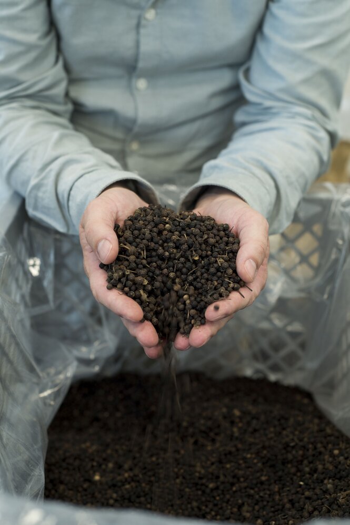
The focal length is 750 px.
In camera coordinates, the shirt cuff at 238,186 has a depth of 73.5 cm.
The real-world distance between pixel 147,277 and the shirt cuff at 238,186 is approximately 13.3 cm.
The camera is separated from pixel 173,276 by 69.1 cm.
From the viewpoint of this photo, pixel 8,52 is 78.0 cm away.
